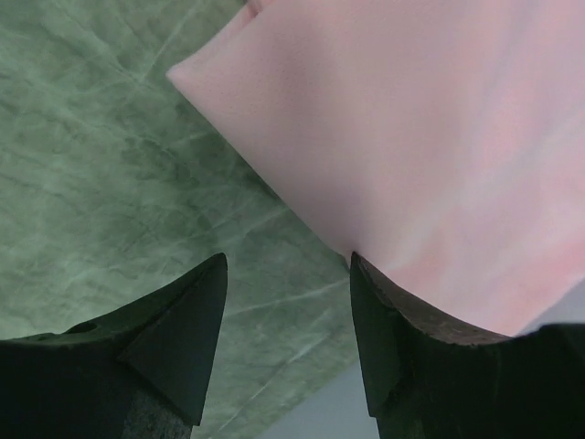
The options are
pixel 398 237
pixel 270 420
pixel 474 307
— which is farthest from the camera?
pixel 270 420

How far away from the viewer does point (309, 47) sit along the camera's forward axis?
110mm

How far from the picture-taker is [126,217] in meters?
0.128

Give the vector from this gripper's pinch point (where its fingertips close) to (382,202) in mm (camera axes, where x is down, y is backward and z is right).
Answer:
(-25, -3, 40)

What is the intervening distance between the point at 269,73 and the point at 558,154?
161 mm

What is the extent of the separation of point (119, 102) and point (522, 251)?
9.00 inches

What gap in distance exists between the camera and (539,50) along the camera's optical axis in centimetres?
14.3

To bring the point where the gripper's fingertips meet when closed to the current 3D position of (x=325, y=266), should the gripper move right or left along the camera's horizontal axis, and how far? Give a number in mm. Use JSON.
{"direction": "right", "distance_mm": 19}

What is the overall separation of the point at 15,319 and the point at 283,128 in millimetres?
122

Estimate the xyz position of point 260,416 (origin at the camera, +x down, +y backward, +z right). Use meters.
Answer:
(0.141, -0.253, -0.028)

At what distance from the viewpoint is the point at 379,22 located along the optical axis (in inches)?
4.45

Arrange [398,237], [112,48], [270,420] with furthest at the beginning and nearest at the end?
[270,420] > [398,237] > [112,48]

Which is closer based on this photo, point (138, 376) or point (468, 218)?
point (138, 376)

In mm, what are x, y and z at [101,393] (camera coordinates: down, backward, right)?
(29, -59, -33)

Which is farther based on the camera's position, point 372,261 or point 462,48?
point 372,261

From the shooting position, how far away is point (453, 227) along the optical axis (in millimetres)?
181

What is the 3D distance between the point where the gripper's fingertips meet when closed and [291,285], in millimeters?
41

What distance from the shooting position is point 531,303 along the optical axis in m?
0.244

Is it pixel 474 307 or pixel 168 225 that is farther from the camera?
pixel 474 307

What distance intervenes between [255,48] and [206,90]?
19 millimetres

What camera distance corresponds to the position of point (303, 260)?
0.180 m

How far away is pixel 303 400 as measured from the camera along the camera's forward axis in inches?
10.53

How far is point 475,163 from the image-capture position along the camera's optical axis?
161mm

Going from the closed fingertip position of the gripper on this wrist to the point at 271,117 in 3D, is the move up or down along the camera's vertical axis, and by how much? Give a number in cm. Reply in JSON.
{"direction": "up", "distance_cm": 5.1}

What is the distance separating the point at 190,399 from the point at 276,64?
102 mm

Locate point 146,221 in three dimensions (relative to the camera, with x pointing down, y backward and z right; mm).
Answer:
(1, -132, -56)

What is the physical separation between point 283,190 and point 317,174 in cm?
1.4
